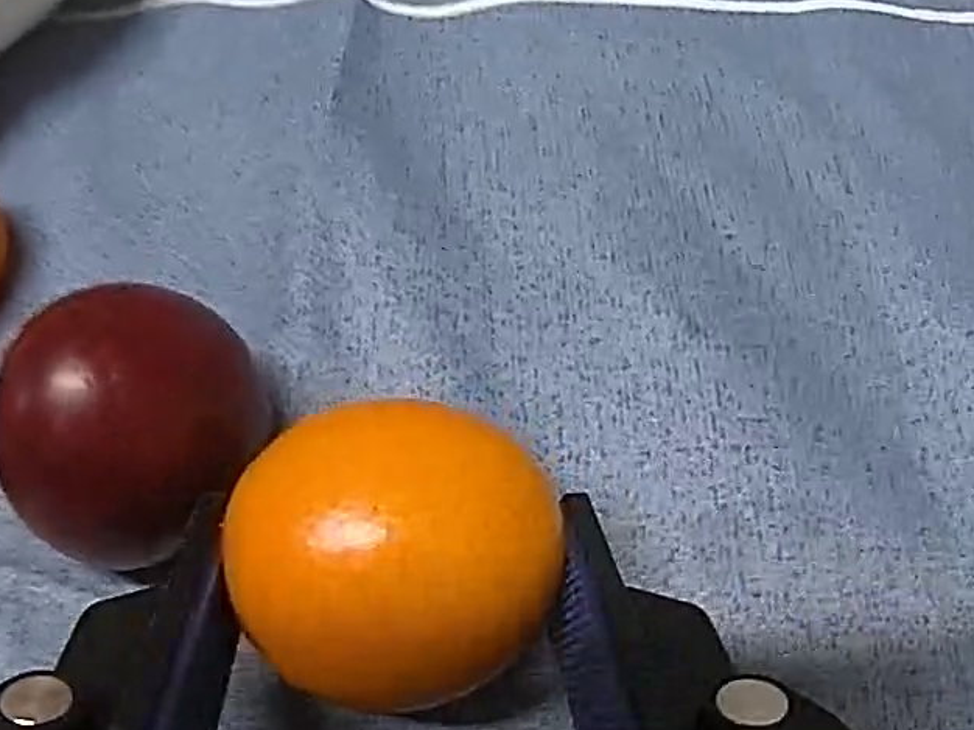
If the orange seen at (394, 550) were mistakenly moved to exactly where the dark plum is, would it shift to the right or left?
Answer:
Left.
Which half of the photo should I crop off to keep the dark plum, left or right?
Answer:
Right.
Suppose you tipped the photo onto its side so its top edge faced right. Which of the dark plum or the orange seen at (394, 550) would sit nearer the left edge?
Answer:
The orange.
